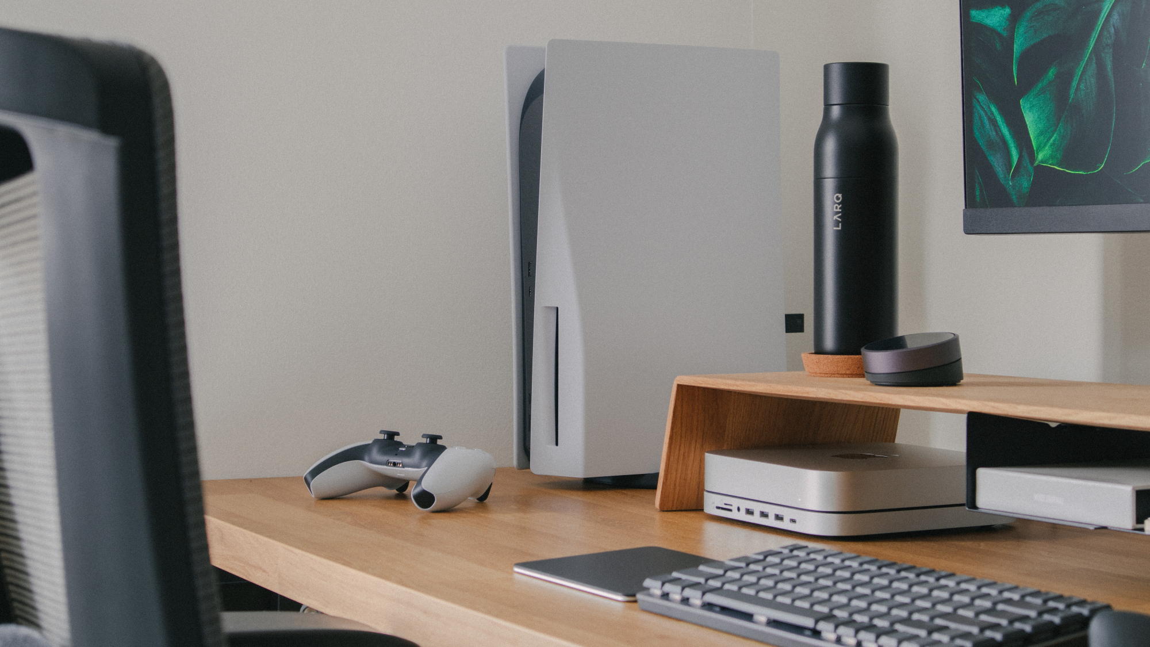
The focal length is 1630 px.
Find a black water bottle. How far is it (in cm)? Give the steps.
Location: (855, 211)
Endpoints: (851, 353), (858, 64)
Apparent size = √((858 - 851)² + (353 - 64)²) = 289 px
Real size ≈ 23.9 cm
Depth = focal length × real size / apparent size = 1630 × 23.9 / 289 = 134.8 cm
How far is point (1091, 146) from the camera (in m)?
1.21
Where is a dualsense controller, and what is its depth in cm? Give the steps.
Location: (405, 467)
Endpoints: (308, 470), (494, 474)
Apparent size = √((494 - 308)² + (474 - 470)²) = 186 px
Real size ≈ 15.4 cm
Depth = focal length × real size / apparent size = 1630 × 15.4 / 186 = 135.0 cm
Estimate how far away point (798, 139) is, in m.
1.74
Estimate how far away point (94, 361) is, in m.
0.78
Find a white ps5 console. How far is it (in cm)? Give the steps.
Location: (636, 241)
Endpoints: (601, 475), (667, 48)
Apparent size = √((667 - 601)² + (475 - 48)²) = 432 px
Real size ≈ 38.4 cm
Depth = focal length × real size / apparent size = 1630 × 38.4 / 432 = 144.9 cm
